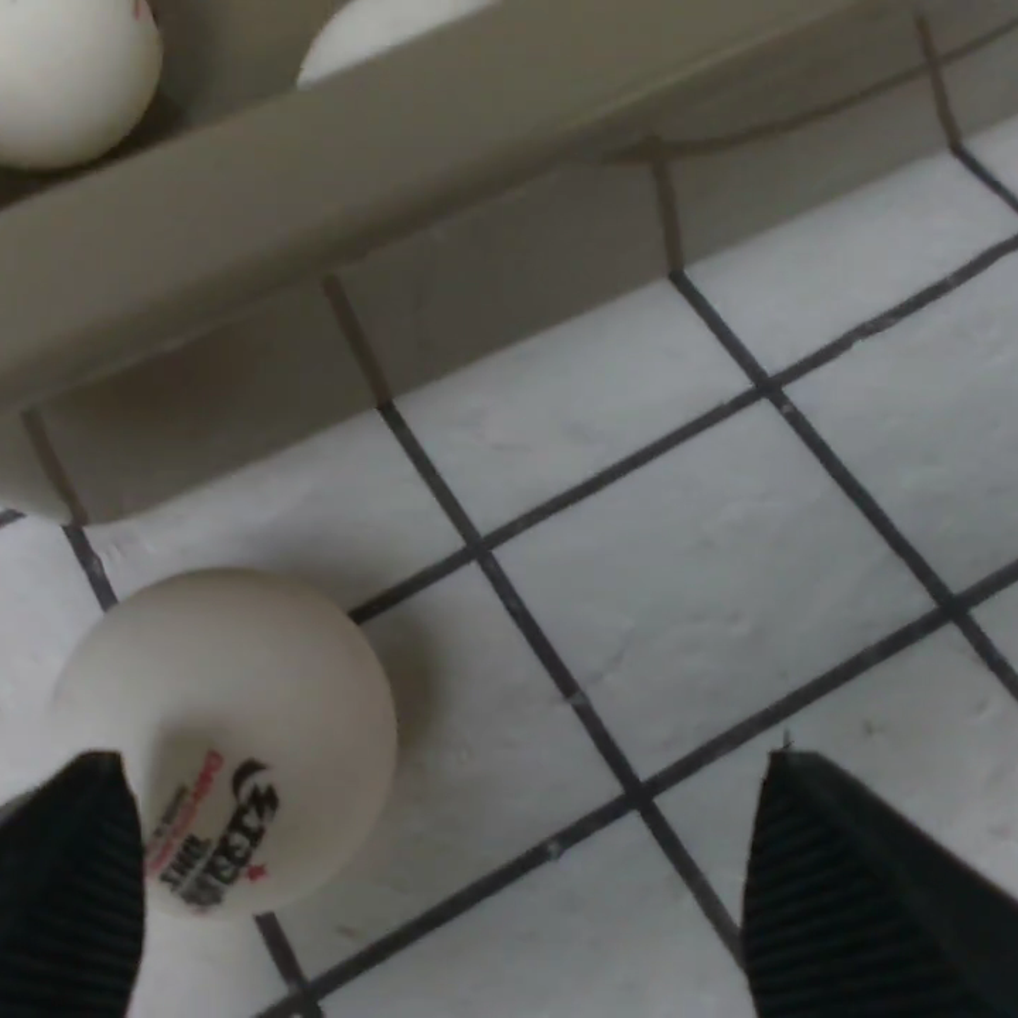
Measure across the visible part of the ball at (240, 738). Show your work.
Actual size: about 3.9 cm
Edges: (160, 583), (318, 886)
Apparent size = sqrt((318 - 160)^2 + (886 - 583)^2) = 342 px
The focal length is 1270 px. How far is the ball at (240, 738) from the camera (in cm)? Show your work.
Depth = focal length * actual size / apparent size = 1270 * 3.9 / 342 = 14.5 cm
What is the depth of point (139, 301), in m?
0.092
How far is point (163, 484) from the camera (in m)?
0.170
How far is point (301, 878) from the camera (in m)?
0.138
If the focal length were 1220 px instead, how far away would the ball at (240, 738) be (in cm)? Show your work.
Depth = focal length * actual size / apparent size = 1220 * 3.9 / 342 = 13.9 cm
